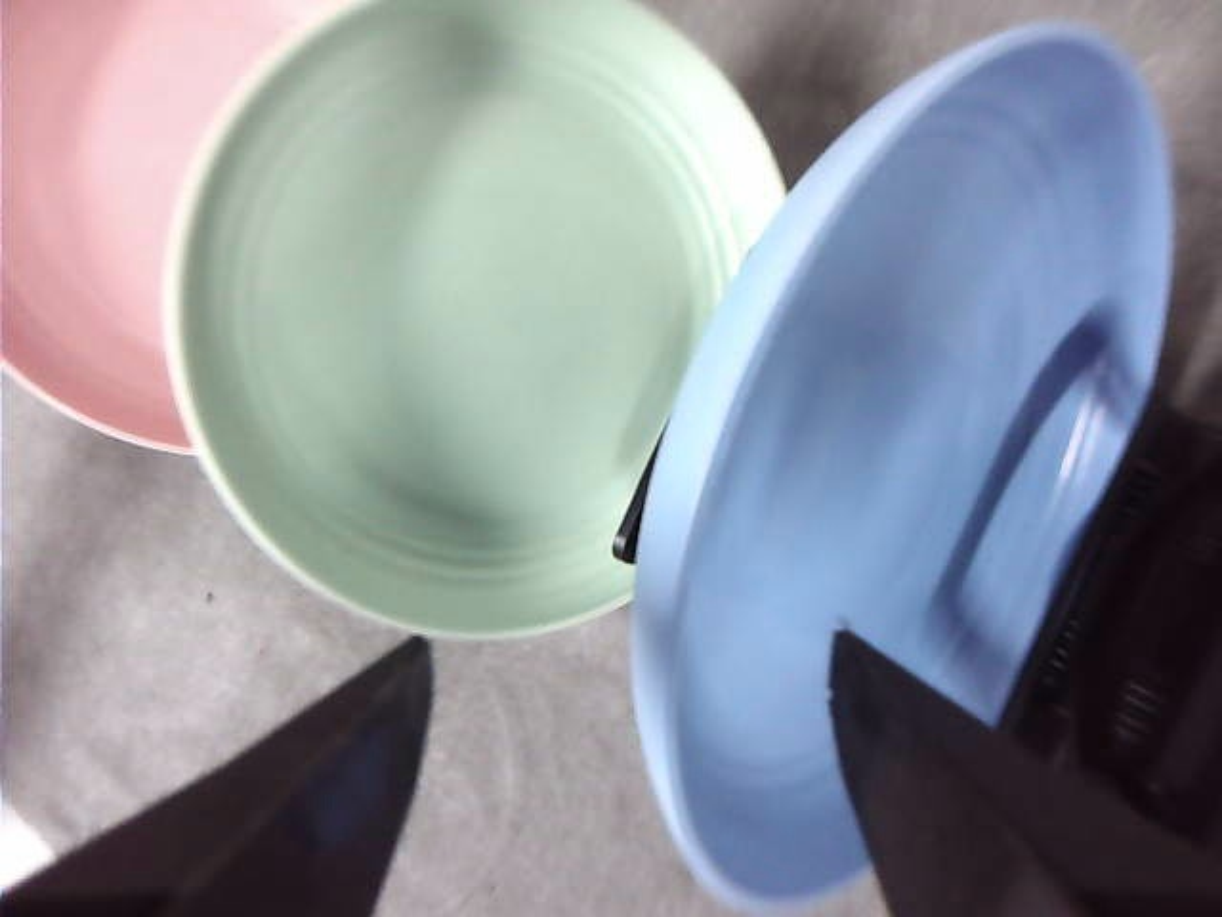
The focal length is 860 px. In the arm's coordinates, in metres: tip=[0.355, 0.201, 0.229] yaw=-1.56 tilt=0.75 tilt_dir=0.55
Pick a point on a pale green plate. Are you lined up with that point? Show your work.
Pale green plate: at (468, 220)
Where the gripper would land if it went straight down: (646, 663)
Offset right in the image ~ -0.092 m
Offset up in the image ~ 0.131 m
Image right, in the arm's axes = (cos(yaw), sin(yaw)) = (cos(-1.56), sin(-1.56)) = (0.011, -1.000)
Image up, in the arm's axes = (-sin(yaw), cos(yaw)) = (1.000, 0.011)
Move = offset right * image right + offset up * image up = -0.092 * (0.011, -1.000) + 0.131 * (1.000, 0.011) = (0.130, 0.093) m
Goal = tip + move = (0.355, 0.201) + (0.130, 0.093) = (0.485, 0.294) m
Length of the move = sqrt(0.130**2 + 0.093**2) = 0.160 m
Lined up (within 0.02 m)? 0.160 >= 0.02, so no
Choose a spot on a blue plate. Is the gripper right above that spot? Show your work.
Blue plate: at (913, 392)
Where the gripper would land if it went straight down: (646, 663)
Offset right in the image ~ 0.031 m
Offset up in the image ~ 0.066 m
Image right, in the arm's axes = (cos(yaw), sin(yaw)) = (cos(-1.56), sin(-1.56)) = (0.011, -1.000)
Image up, in the arm's axes = (-sin(yaw), cos(yaw)) = (1.000, 0.011)
Move = offset right * image right + offset up * image up = 0.031 * (0.011, -1.000) + 0.066 * (1.000, 0.011) = (0.066, -0.030) m
Goal = tip + move = (0.355, 0.201) + (0.066, -0.030) = (0.421, 0.171) m
Length of the move = sqrt(0.066**2 + (-0.030)**2) = 0.072 m
Lined up (within 0.02 m)? 0.072 >= 0.02, so no
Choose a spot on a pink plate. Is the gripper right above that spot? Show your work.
Pink plate: at (117, 85)
Where the gripper would land if it went straight down: (646, 663)
Offset right in the image ~ -0.234 m
Offset up in the image ~ 0.206 m
Image right, in the arm's axes = (cos(yaw), sin(yaw)) = (cos(-1.56), sin(-1.56)) = (0.011, -1.000)
Image up, in the arm's axes = (-sin(yaw), cos(yaw)) = (1.000, 0.011)
Move = offset right * image right + offset up * image up = -0.234 * (0.011, -1.000) + 0.206 * (1.000, 0.011) = (0.203, 0.236) m
Goal = tip + move = (0.355, 0.201) + (0.203, 0.236) = (0.558, 0.437) m
Length of the move = sqrt(0.203**2 + 0.236**2) = 0.311 m
Lined up (within 0.02 m)? 0.311 >= 0.02, so no
